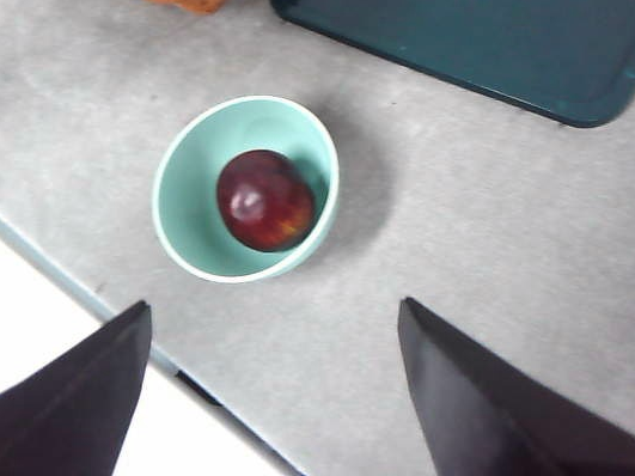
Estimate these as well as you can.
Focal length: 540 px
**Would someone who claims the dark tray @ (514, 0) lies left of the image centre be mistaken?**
yes

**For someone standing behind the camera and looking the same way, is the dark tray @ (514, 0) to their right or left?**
right

